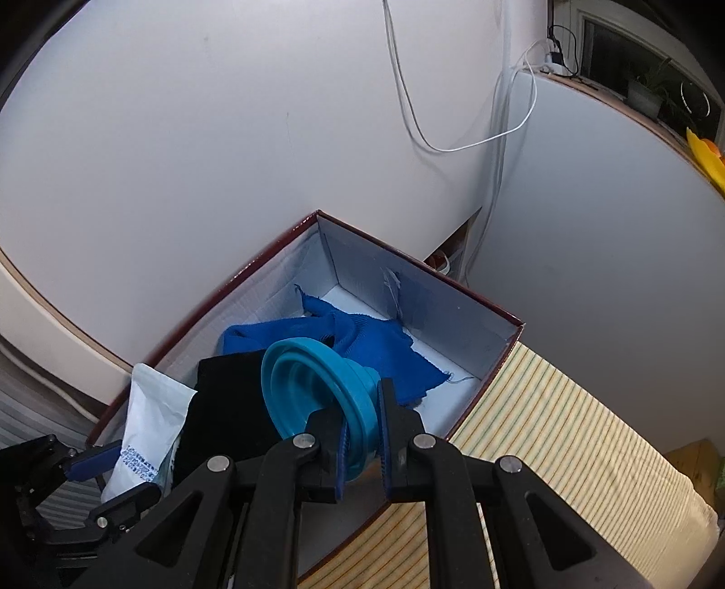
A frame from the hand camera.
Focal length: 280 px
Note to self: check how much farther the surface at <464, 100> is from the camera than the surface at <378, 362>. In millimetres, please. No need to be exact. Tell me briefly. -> My estimate is 87 mm.
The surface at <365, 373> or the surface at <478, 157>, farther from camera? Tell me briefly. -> the surface at <478, 157>
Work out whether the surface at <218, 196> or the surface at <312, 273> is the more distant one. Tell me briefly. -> The surface at <312, 273>, by depth.
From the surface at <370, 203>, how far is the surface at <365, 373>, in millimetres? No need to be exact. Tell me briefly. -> The distance is about 220 mm.
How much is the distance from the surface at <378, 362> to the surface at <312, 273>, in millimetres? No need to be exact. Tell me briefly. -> Looks like 122 mm.
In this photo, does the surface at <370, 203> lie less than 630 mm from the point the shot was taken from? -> yes
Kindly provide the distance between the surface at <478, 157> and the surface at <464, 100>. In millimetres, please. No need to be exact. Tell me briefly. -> Roughly 139 mm.
